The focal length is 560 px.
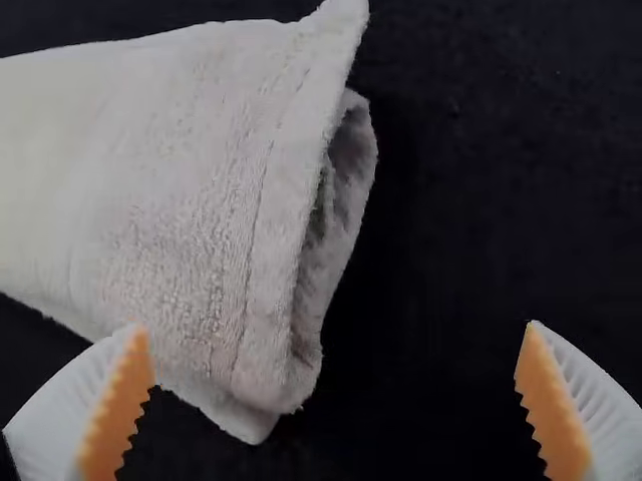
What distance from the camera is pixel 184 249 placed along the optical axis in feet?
0.398

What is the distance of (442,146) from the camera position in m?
0.141

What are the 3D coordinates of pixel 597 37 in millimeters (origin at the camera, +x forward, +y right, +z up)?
(133, 80, 64)

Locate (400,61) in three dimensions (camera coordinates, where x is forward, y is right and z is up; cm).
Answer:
(15.2, 2.1, 5.6)

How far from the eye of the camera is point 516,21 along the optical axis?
0.143m

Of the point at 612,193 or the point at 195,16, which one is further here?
the point at 195,16

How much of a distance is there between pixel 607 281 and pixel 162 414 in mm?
128

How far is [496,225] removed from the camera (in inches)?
5.17

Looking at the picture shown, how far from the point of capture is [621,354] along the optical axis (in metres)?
0.112

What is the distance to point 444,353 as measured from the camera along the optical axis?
12.8 cm

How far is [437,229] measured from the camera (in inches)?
5.36

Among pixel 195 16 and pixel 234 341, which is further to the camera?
pixel 195 16

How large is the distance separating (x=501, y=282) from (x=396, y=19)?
8.6 cm

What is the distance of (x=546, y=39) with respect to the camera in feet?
0.454

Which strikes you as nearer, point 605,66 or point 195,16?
point 605,66

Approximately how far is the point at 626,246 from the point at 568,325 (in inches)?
1.00

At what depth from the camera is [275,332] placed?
11.2 centimetres

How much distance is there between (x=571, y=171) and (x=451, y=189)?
0.033 m

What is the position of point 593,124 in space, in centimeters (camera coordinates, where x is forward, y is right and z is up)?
(12.8, 7.1, 3.4)
